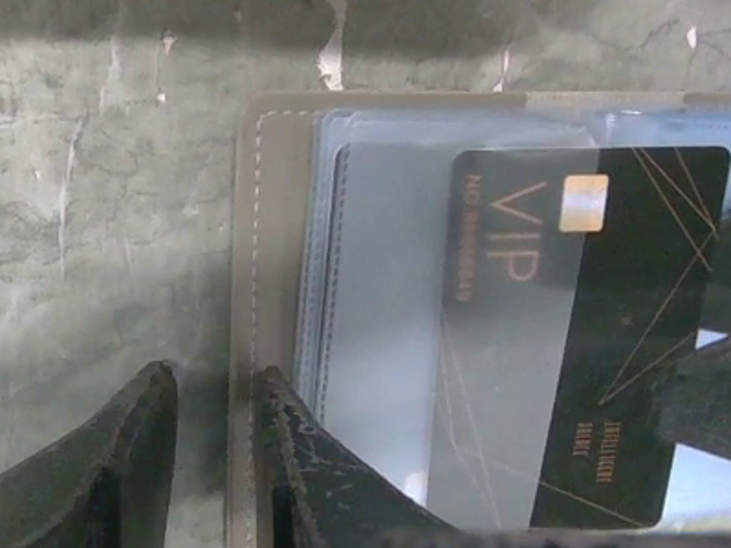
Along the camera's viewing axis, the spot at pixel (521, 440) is 7in out.
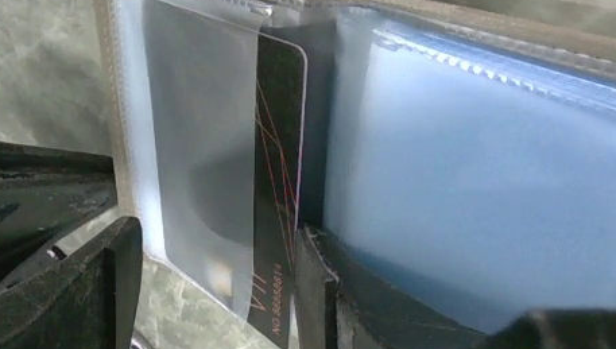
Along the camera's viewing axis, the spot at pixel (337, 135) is 5in out.
